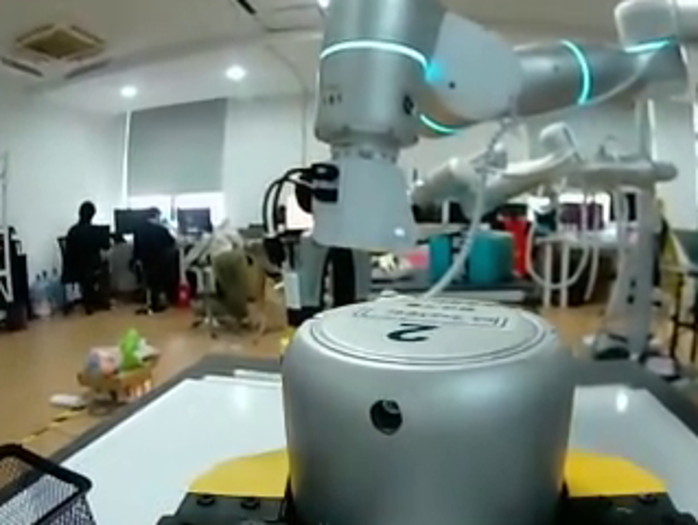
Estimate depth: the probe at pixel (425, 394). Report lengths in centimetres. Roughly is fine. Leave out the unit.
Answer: 6
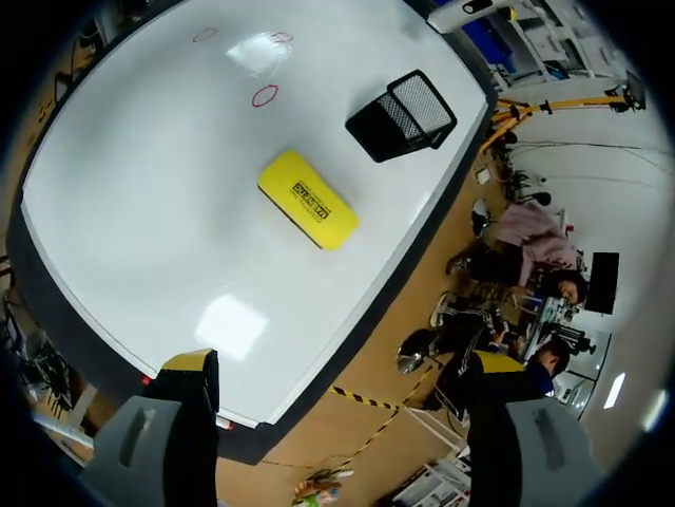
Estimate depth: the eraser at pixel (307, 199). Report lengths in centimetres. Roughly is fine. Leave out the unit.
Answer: 21
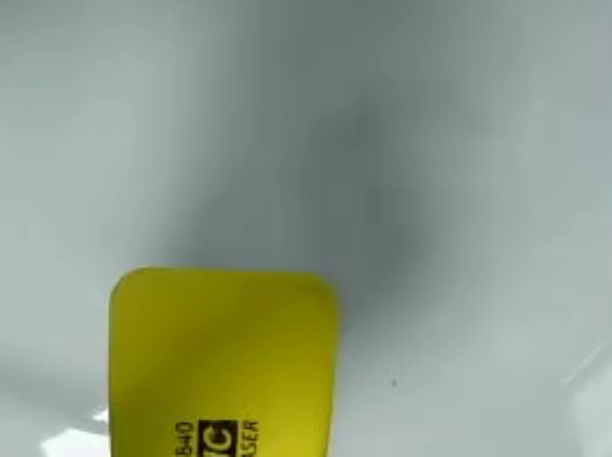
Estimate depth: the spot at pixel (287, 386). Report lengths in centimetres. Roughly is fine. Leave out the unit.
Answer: 9
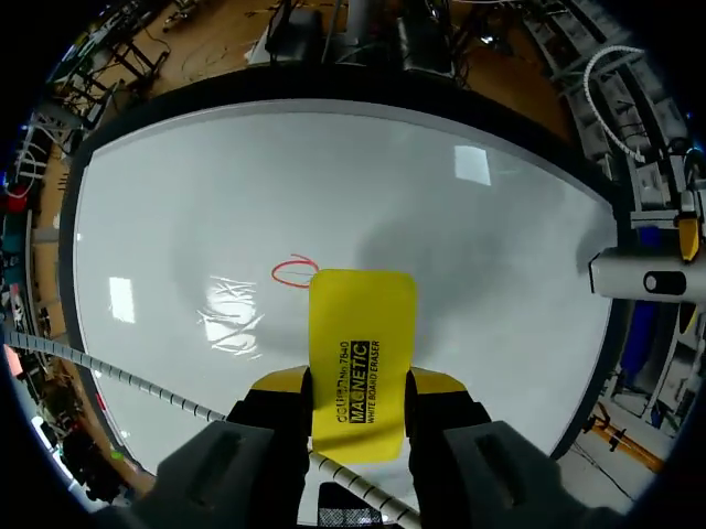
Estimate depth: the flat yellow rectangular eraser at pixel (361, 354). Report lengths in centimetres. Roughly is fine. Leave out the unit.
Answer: 9
